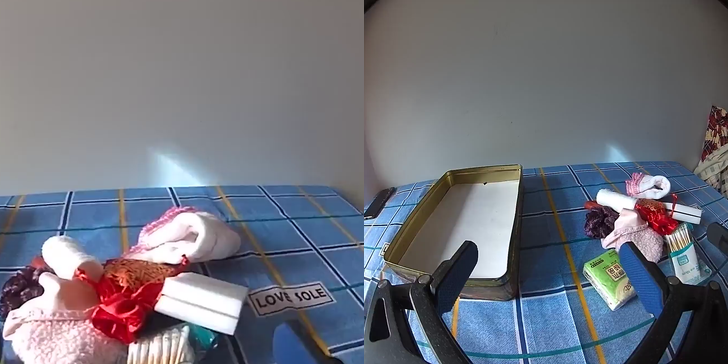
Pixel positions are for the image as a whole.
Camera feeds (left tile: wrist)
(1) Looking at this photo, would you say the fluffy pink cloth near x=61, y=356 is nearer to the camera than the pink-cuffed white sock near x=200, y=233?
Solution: yes
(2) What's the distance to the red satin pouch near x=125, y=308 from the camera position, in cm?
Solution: 21 cm
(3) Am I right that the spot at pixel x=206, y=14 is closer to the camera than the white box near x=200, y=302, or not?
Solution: no
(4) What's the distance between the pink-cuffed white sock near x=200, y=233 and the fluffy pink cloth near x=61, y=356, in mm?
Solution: 154 mm
